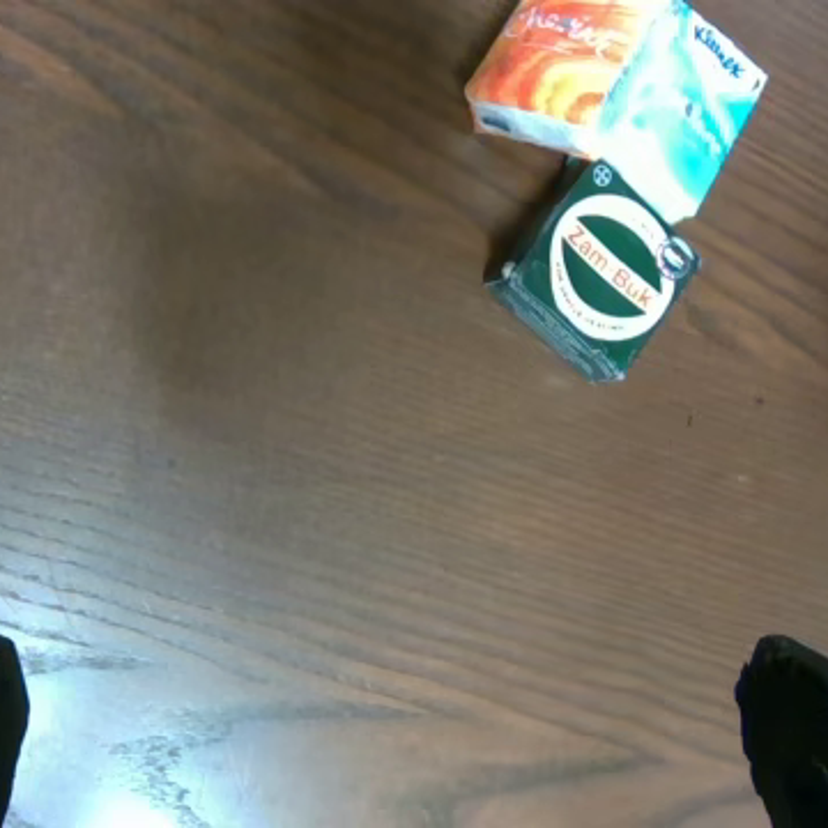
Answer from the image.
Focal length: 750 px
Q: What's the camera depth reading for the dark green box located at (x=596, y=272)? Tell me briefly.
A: Measured from the camera, the dark green box located at (x=596, y=272) is 28.5 centimetres away.
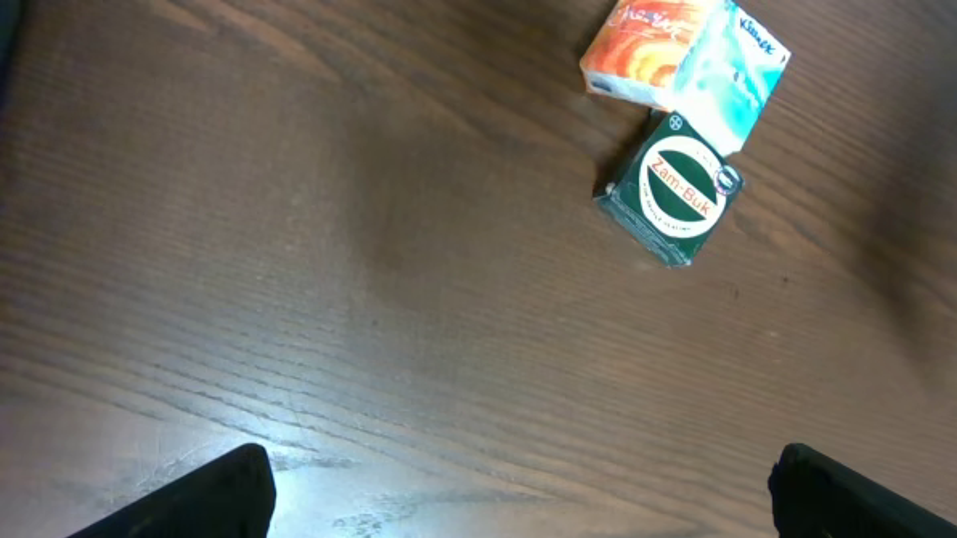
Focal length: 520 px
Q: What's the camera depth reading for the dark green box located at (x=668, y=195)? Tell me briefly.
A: Measured from the camera, the dark green box located at (x=668, y=195) is 28.5 centimetres away.
